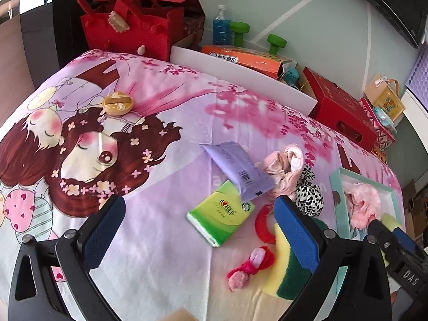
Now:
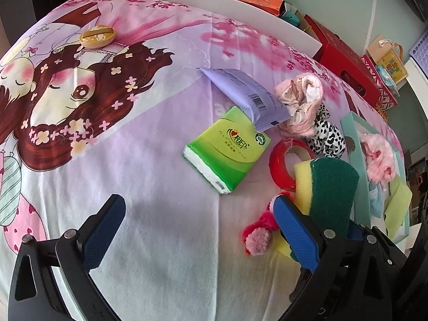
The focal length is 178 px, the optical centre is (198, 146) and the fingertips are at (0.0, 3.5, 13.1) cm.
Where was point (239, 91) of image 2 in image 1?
[232, 168]
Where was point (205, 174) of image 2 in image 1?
[202, 232]
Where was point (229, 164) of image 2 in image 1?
[219, 226]
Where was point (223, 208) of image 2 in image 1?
[214, 256]
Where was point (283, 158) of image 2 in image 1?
[265, 219]
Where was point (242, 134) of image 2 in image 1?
[231, 204]
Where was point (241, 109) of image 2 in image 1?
[233, 183]
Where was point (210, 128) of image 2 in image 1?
[206, 199]
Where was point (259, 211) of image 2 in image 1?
[243, 259]
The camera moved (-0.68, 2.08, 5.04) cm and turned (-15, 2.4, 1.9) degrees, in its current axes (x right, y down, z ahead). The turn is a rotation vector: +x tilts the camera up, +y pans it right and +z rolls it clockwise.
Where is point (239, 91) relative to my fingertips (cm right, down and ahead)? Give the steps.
Same point in image 1: (232, 168)
Lens distortion: too large to triangulate
Depth by eye ≈ 14.9 cm
Right of the camera ≈ 3.6 cm
Down from the camera ≈ -4.8 cm
Offset = (right, down, depth) - fingertips = (3.6, -4.8, 14.9) - (0.0, 3.5, 13.1) = (3.6, -8.3, 1.8) cm
Between the fingers? no
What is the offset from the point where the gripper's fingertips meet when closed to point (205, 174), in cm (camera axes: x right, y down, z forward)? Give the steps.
Same point in image 1: (202, 232)
Lens distortion: too large to triangulate
Depth by eye ≈ 13.5 cm
Right of the camera = (x - centre x) * depth / focal length = (205 - 198) * 13.5 / 178 = 0.5 cm
Down from the camera = (y - centre y) * depth / focal length = (174 - 146) * 13.5 / 178 = 2.1 cm
Offset = (right, down, depth) - fingertips = (0.5, 2.1, 13.5) - (0.0, 3.5, 13.1) = (0.5, -1.4, 0.4) cm
Between the fingers? maybe
